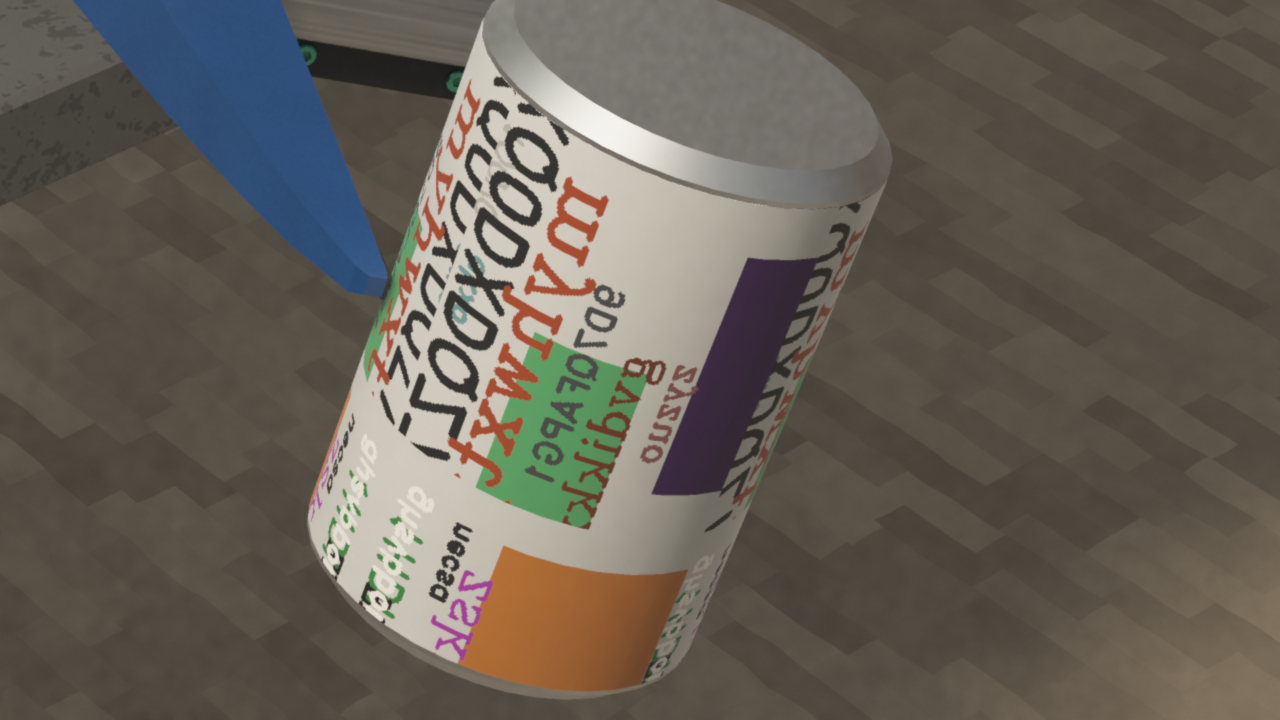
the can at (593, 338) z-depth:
63 cm
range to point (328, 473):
67 cm
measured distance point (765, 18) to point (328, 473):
188 cm
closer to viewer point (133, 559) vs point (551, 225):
point (551, 225)
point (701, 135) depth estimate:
62 cm
